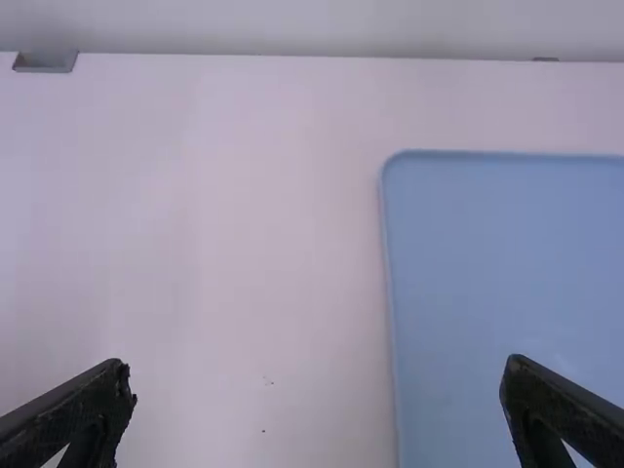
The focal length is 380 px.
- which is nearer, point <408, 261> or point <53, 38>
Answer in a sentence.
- Point <408, 261> is closer.
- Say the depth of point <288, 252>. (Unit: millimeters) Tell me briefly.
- Looks like 328 mm.
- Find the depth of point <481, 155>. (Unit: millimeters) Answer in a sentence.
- It's roughly 369 mm from the lens.
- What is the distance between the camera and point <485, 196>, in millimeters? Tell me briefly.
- Roughly 353 mm.
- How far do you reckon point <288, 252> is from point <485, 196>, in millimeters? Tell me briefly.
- About 189 mm.
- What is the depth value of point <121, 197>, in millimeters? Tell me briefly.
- Somewhere near 346 mm.
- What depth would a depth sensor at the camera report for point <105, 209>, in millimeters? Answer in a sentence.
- It's 341 mm away.
